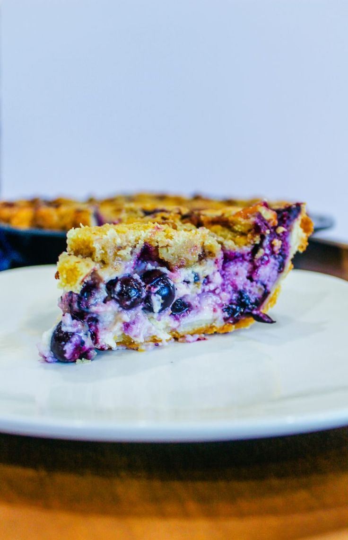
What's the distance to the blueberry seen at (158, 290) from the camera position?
Looks like 29.8 centimetres.

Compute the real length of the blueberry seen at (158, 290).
It comes to about 1.5 centimetres.

